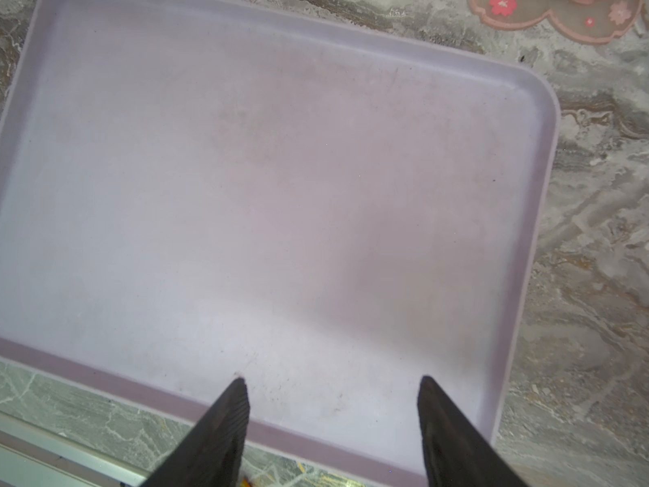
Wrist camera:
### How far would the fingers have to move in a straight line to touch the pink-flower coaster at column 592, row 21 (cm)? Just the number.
28.7

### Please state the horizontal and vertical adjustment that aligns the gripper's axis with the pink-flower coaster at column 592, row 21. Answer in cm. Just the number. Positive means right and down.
18.5, -13.1

